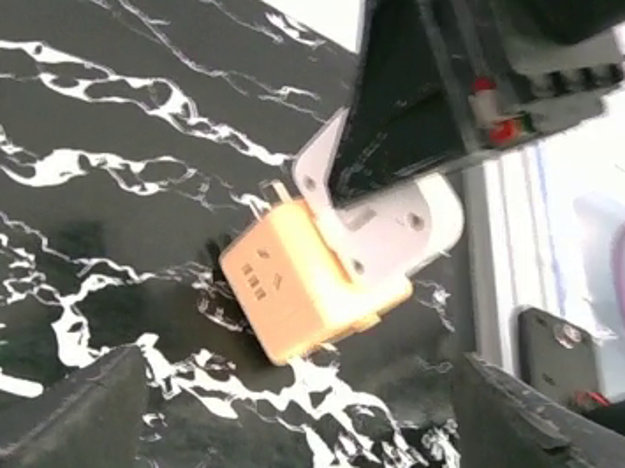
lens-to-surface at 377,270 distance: 270 millimetres
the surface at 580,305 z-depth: 486 millimetres
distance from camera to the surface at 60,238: 291 millimetres
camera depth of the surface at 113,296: 291 millimetres
